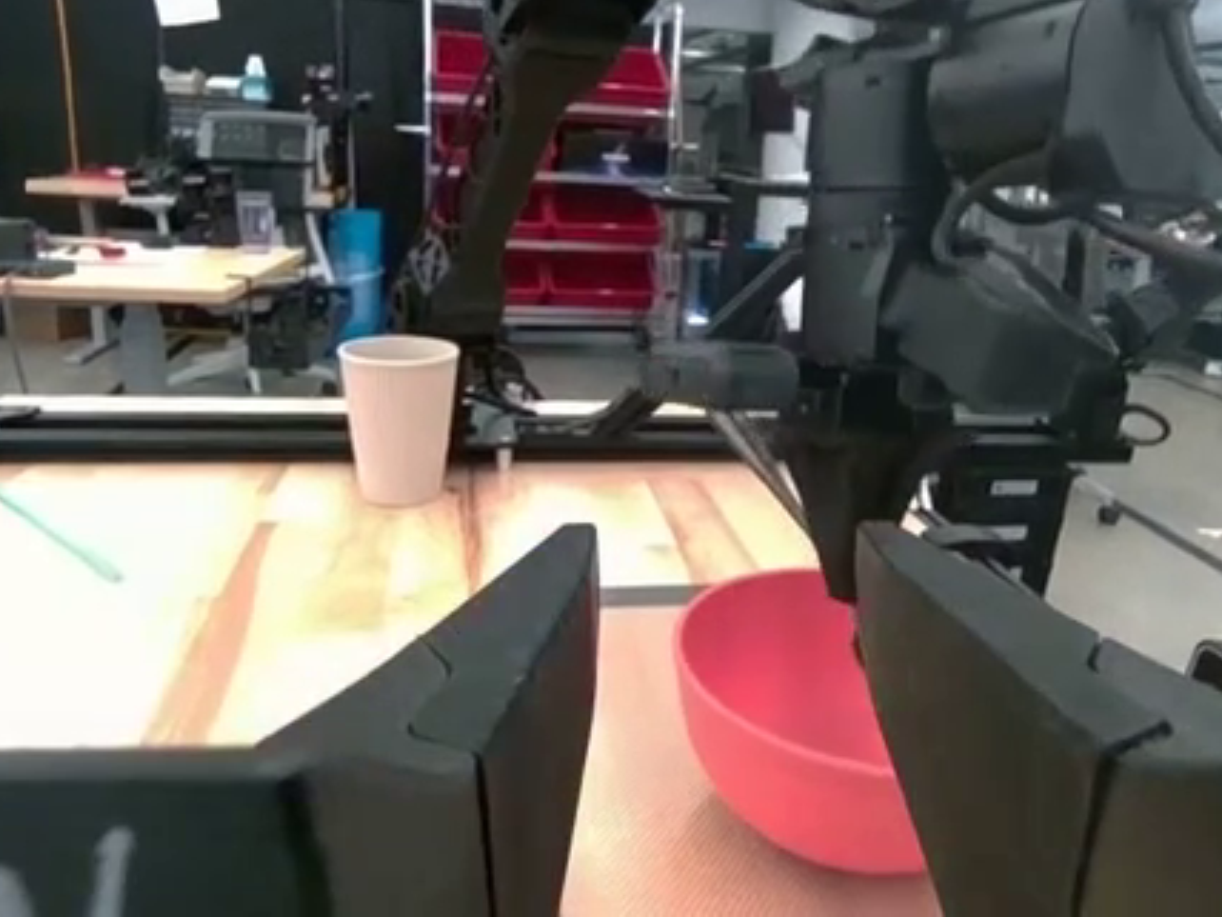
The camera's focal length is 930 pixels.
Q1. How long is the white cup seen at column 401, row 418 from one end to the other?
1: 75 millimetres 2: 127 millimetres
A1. 2

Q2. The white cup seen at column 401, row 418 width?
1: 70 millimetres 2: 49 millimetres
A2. 1

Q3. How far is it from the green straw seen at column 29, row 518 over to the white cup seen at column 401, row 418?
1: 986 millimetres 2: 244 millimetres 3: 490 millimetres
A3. 2

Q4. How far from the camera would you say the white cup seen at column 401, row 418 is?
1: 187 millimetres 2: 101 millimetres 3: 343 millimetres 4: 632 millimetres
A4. 4

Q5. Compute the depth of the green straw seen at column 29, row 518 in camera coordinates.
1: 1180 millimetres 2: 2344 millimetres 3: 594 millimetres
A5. 3

